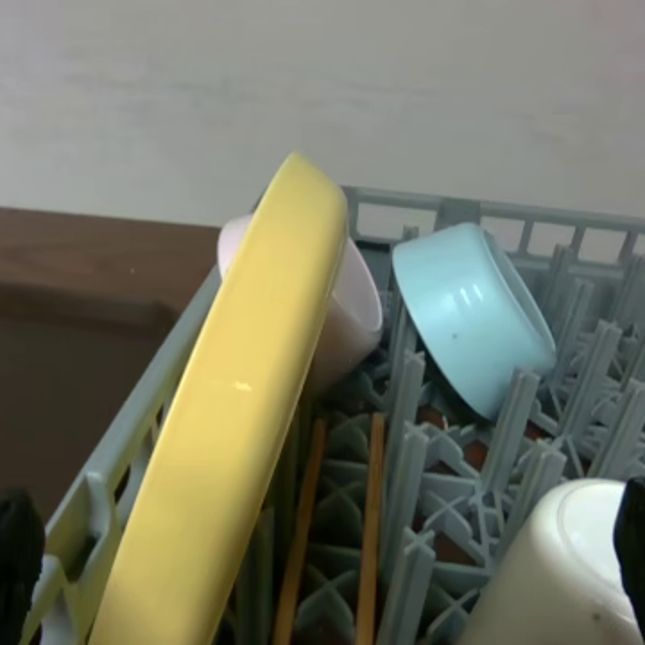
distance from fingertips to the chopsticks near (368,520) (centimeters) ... 19.4
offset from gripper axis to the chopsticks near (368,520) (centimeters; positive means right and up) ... (2.3, -13.1)
